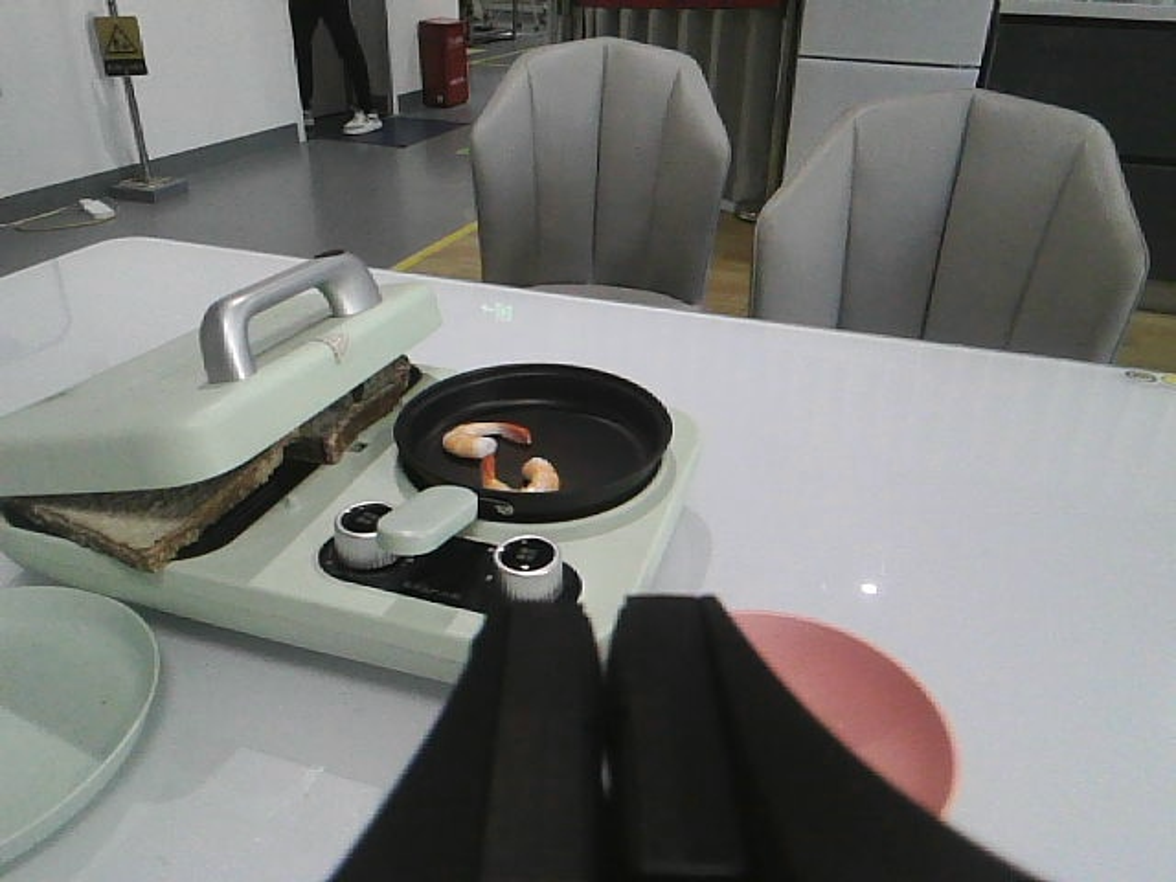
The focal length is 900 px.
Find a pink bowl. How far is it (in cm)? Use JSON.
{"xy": [868, 699], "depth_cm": 38.5}
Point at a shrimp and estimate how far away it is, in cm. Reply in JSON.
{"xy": [471, 441], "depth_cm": 53.9}
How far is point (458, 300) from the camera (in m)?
0.921
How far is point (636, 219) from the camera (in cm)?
174.8
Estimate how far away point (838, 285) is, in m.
1.275
